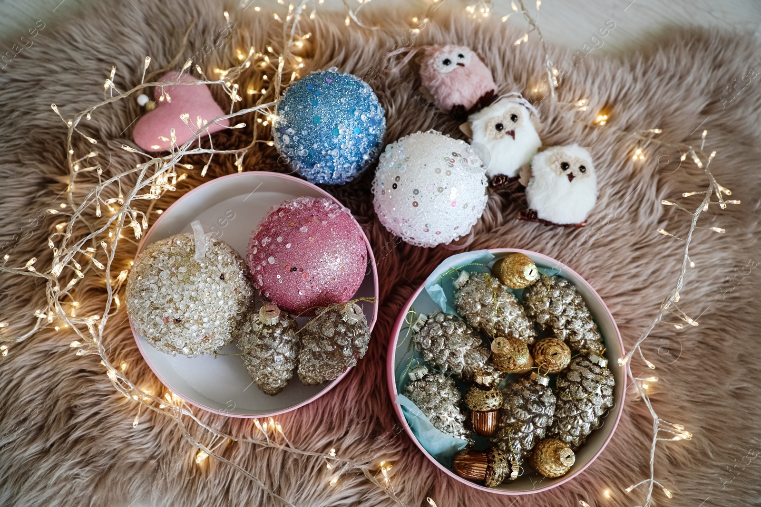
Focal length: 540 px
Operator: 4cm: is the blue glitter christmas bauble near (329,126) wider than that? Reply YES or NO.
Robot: YES
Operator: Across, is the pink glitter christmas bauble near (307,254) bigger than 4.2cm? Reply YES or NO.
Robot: YES
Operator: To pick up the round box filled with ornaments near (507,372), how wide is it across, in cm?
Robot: roughly 18.4cm
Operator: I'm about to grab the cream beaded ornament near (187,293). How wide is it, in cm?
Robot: Approximately 8.3cm.
